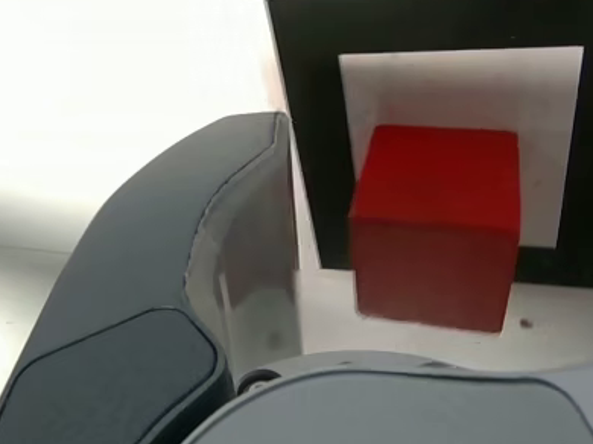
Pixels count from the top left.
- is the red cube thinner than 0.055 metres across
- Yes.
